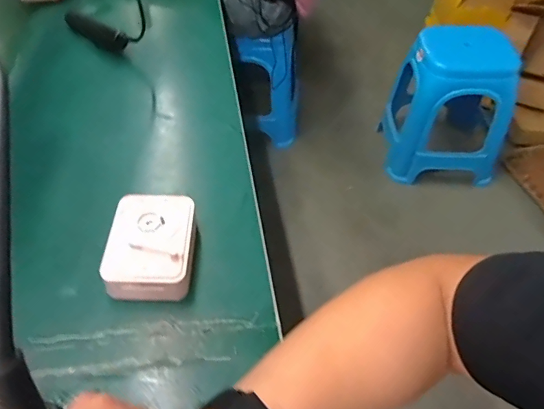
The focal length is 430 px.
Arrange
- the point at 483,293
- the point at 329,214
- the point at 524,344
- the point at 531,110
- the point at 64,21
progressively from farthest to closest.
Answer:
1. the point at 531,110
2. the point at 329,214
3. the point at 64,21
4. the point at 483,293
5. the point at 524,344

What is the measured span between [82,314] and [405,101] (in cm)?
147.4

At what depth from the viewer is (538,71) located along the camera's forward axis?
1.921 m

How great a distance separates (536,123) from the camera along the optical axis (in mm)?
1802

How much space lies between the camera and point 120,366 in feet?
1.476

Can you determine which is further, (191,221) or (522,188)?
(522,188)

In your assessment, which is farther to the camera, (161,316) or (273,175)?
(273,175)

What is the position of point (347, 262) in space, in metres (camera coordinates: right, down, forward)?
(0.237, 0.182, 1.413)

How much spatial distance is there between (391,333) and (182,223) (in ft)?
0.959

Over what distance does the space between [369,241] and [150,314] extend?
3.447 ft

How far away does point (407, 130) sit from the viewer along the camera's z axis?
1545 millimetres

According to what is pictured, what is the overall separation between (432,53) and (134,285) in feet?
4.215

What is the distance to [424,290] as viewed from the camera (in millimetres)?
341

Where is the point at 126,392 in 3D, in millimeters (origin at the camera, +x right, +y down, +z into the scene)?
(-147, 189, 431)

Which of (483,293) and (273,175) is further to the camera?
(273,175)

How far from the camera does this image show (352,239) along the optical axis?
4.780 feet

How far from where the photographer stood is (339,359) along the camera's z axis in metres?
0.304

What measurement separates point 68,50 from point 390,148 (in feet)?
3.758

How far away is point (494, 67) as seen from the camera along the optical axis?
4.581 ft

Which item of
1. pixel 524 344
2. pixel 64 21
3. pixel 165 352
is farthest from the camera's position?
pixel 64 21

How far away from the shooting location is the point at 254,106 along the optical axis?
5.521ft

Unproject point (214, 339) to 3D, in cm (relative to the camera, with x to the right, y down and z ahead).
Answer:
(-6.4, 14.9, 47.9)

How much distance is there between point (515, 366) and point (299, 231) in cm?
119.9
